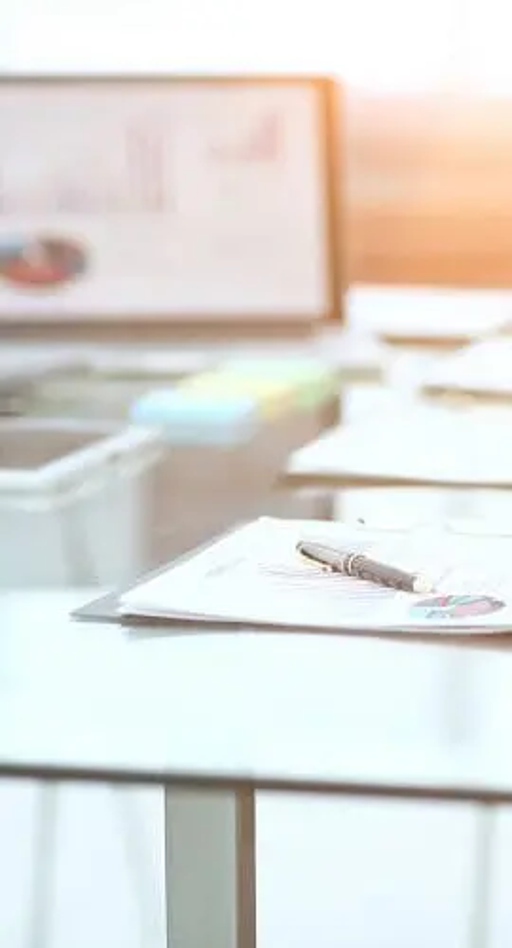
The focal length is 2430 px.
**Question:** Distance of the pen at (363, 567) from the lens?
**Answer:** ~2035 mm

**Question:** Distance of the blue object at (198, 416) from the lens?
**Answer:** ~3102 mm

